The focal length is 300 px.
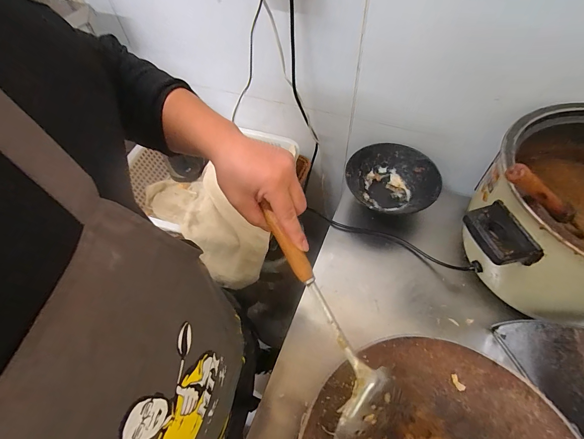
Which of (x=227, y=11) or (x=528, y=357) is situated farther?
(x=227, y=11)

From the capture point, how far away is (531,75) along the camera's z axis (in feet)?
1.694

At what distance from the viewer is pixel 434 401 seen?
43.3 cm

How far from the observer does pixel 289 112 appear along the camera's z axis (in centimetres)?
74.4

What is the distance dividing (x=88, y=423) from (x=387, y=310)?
0.490 meters

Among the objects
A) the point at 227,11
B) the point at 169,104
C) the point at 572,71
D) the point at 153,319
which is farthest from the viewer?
the point at 227,11

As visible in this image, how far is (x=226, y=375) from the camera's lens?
1.147 ft

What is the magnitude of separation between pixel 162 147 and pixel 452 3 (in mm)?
485

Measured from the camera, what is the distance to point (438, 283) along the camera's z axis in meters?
0.596

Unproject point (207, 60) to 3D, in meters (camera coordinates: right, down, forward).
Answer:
(-0.201, -0.380, 0.723)

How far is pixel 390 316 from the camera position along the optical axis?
0.560m

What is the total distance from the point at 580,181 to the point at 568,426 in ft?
1.239

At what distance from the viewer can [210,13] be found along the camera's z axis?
625mm

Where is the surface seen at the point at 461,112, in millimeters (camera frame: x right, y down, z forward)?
(340, -214, 606)

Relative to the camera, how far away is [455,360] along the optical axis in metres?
0.441

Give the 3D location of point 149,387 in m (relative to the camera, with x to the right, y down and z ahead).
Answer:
(-0.108, 0.127, 0.229)

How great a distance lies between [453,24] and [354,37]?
166 mm

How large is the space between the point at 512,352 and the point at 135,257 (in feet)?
1.897

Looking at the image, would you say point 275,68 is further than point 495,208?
Yes

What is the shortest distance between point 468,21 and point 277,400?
67.7cm

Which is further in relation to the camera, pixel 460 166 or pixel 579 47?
pixel 460 166

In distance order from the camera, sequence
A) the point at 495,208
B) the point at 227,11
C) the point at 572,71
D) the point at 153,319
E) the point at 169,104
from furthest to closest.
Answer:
the point at 227,11 > the point at 572,71 > the point at 495,208 > the point at 169,104 > the point at 153,319

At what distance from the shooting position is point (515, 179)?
358 millimetres
